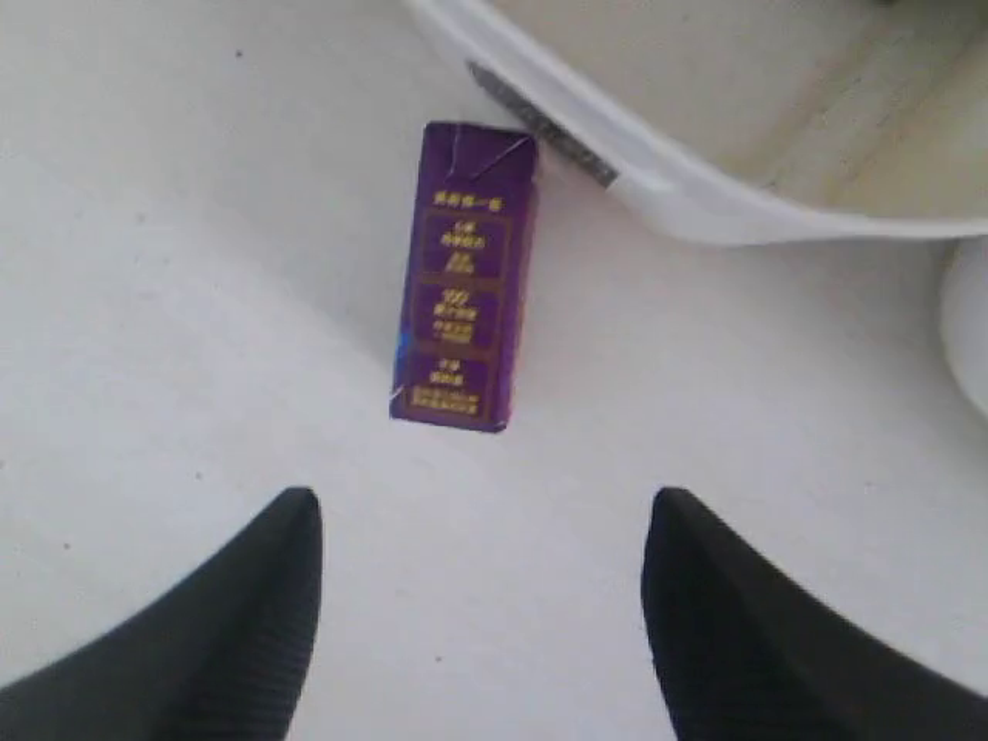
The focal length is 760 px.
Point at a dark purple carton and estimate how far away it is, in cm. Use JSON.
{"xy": [474, 201], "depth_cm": 20.8}
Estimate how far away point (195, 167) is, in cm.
26.7
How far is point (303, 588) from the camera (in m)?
0.096
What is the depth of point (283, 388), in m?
0.266
